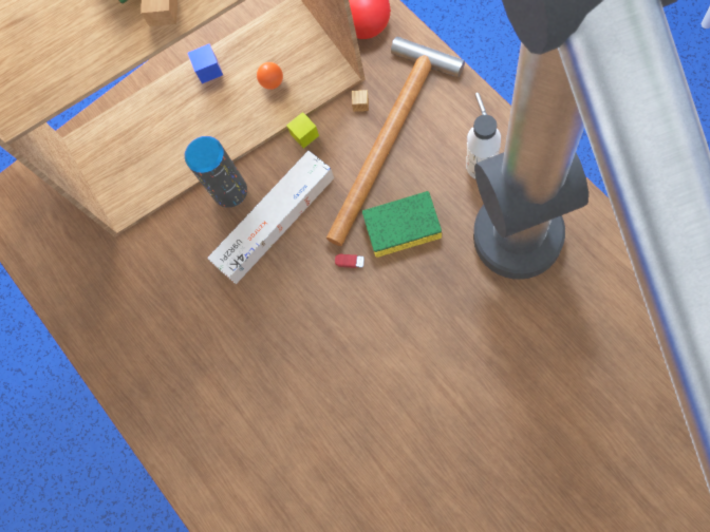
Estimate, in the real 3D scene, the distance from the hammer at (x=392, y=126) to the cube at (x=205, y=63).
Answer:
30.1cm
Estimate how far from the lens the plug at (x=349, y=261) is.
Answer:
109.2cm
What's the z-distance of the cube at (x=205, y=63) from the camera?
Answer:
117.7cm
